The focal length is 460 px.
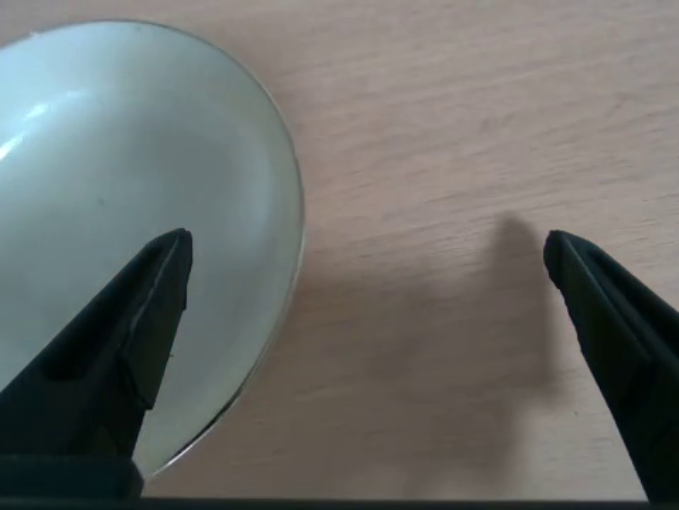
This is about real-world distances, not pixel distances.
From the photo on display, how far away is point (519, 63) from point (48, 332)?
0.178 metres

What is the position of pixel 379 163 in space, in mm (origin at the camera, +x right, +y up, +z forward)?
(13, 29, 149)

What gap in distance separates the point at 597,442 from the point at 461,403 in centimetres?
3.4

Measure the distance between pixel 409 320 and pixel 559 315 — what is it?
0.041 metres

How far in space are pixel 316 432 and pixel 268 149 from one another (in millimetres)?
84

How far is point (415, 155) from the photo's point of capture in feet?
0.484

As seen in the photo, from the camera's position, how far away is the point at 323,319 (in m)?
0.137

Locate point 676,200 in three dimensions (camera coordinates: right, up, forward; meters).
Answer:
(0.095, 0.015, 0.129)

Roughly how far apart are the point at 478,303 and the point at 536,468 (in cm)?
4.4

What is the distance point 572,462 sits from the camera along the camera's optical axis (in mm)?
117

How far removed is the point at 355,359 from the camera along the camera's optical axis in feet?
0.432

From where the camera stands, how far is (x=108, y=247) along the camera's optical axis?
15.6 centimetres

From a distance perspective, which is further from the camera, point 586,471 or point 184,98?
point 184,98

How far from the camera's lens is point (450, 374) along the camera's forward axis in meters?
0.127

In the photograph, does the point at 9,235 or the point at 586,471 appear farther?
the point at 9,235

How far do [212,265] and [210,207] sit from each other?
20 mm

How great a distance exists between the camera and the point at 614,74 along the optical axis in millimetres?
142

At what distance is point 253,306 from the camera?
0.136 metres

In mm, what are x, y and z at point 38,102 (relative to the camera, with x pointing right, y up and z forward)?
(-105, 53, 160)

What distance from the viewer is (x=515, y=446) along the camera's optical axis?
12.0 cm
